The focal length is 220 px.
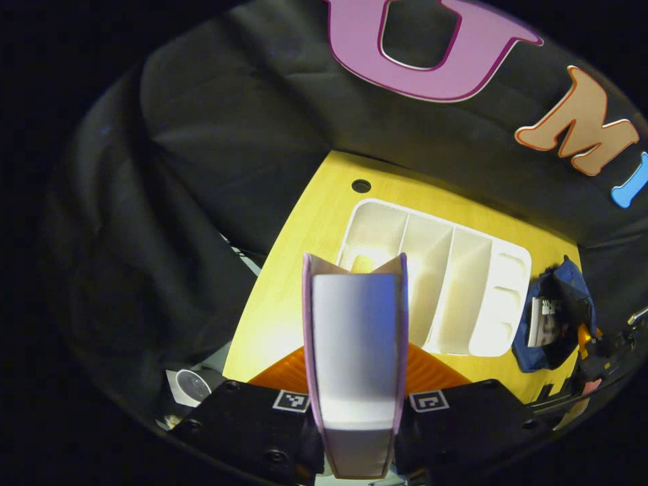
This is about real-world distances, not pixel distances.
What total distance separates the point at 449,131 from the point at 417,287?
1.296 ft

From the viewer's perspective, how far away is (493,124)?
0.26m

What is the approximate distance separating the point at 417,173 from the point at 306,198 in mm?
371

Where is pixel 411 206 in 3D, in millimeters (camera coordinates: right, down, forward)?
(248, -122, 575)

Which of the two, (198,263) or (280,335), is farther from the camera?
(198,263)

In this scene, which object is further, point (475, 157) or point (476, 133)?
point (475, 157)

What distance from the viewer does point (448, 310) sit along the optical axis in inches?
15.58

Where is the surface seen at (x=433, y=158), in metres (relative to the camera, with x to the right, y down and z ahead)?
(0.266, -0.247, 0.454)

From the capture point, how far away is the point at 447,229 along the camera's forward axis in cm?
35.6

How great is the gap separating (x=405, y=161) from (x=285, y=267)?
44.0cm

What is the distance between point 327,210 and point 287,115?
0.985 feet

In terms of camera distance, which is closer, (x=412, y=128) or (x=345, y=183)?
(x=412, y=128)

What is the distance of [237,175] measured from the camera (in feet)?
1.82

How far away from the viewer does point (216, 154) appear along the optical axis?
1.500 feet

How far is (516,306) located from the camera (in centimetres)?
27.4

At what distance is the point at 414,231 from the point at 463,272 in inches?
6.61

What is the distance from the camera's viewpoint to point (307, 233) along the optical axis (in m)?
0.52

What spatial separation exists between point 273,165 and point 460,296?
617 millimetres

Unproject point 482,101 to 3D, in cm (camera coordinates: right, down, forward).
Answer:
(26.0, -29.2, 22.0)

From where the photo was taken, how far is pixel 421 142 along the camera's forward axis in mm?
417

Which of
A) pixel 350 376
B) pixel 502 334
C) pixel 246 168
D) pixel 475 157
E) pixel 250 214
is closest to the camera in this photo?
pixel 350 376

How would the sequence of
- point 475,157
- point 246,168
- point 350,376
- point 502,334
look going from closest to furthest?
point 350,376 < point 502,334 < point 475,157 < point 246,168

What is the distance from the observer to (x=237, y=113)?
371 mm
